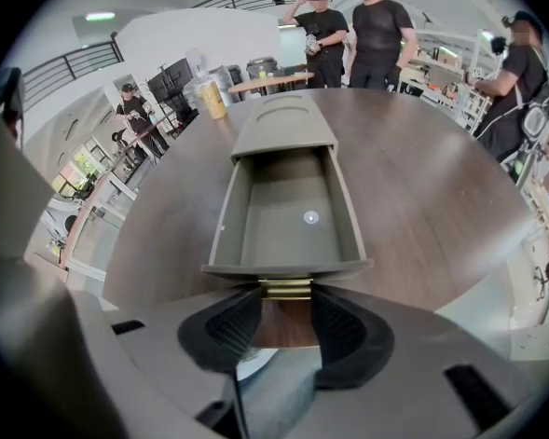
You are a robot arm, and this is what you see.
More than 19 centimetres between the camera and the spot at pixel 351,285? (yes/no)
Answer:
No
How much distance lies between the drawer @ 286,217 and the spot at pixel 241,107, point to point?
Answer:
Around 56.9 centimetres.
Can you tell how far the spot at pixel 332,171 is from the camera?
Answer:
13.7 centimetres or so.
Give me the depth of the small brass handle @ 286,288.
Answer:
It's about 10.6 centimetres away.
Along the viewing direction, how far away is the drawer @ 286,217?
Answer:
Approximately 16.1 centimetres.
